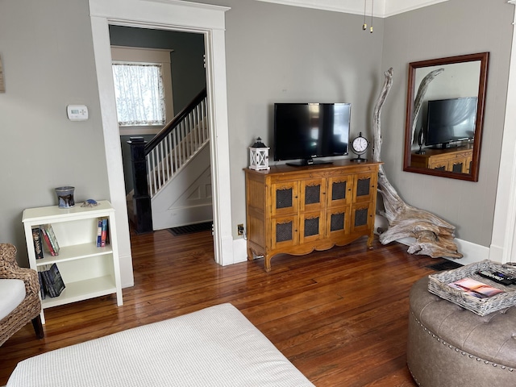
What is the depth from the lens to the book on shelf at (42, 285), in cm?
282.1
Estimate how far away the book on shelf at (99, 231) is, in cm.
300.6
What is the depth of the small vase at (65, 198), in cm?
289.6
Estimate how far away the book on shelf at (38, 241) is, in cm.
273.6
